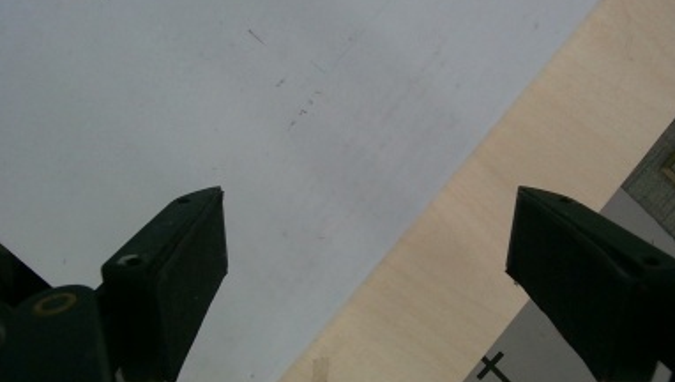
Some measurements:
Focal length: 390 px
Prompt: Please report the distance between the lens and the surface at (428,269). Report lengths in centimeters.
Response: 31 centimeters

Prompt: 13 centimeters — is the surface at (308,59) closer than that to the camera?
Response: No

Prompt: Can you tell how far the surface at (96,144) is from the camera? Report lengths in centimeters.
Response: 28 centimeters

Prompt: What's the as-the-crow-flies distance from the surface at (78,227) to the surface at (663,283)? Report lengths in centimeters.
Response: 33 centimeters

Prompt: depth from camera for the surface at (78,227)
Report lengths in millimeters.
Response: 279 millimeters

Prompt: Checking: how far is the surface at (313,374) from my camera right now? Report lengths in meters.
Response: 0.30 meters

